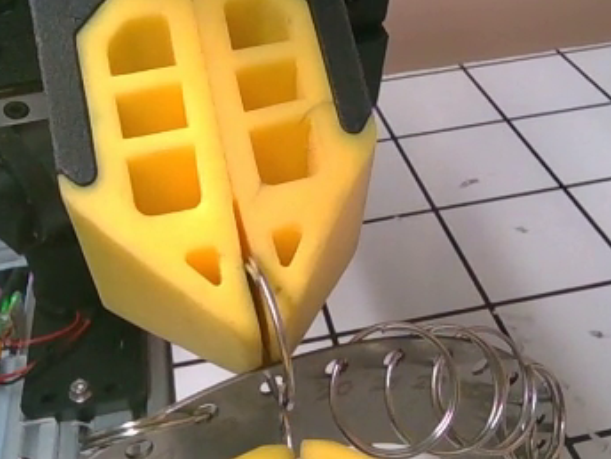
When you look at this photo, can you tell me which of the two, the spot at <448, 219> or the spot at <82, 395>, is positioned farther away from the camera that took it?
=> the spot at <448, 219>
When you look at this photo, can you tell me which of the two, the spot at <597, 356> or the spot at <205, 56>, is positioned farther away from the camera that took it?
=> the spot at <597, 356>
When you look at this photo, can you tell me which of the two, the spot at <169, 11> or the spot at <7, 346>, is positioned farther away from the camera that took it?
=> the spot at <7, 346>
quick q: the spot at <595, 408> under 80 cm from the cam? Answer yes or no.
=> yes
